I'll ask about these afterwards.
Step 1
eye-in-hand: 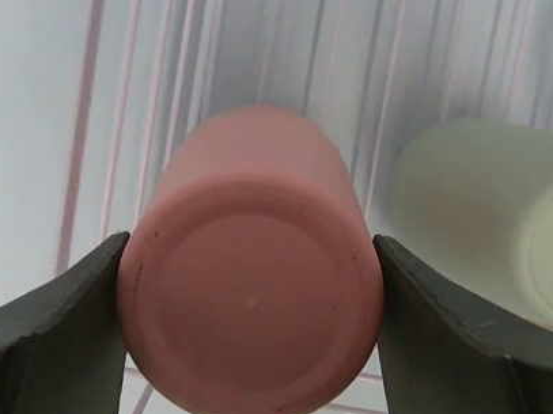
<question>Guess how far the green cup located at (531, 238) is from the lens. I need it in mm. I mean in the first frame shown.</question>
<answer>161</answer>
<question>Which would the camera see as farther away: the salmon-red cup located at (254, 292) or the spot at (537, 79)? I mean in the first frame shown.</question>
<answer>spot at (537, 79)</answer>
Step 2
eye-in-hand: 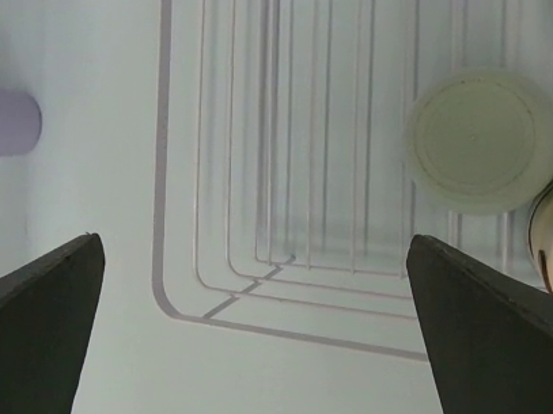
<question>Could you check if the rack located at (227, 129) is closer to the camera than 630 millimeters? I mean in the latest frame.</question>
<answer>Yep</answer>
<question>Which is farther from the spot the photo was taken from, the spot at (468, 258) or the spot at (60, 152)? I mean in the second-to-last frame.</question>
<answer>spot at (60, 152)</answer>
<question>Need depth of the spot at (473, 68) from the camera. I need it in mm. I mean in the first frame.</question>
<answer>278</answer>
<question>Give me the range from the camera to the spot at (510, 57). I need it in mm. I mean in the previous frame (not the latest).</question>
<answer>277</answer>
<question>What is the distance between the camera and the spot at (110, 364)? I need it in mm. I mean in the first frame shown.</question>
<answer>118</answer>
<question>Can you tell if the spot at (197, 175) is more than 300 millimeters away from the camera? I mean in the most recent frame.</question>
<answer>Yep</answer>
